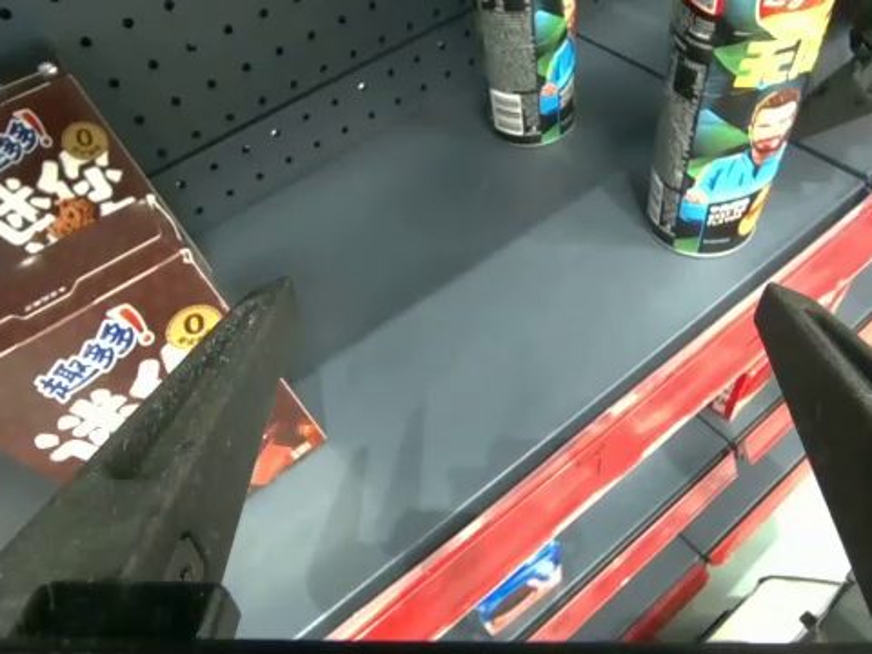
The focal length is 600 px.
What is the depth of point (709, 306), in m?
0.346
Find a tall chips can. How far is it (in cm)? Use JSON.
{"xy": [747, 42], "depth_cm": 25.3}
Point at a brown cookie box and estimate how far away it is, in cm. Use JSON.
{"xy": [37, 360], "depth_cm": 18.0}
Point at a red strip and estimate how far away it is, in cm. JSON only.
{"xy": [671, 520], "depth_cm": 68.8}
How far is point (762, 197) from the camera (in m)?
0.336
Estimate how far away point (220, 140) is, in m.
0.401
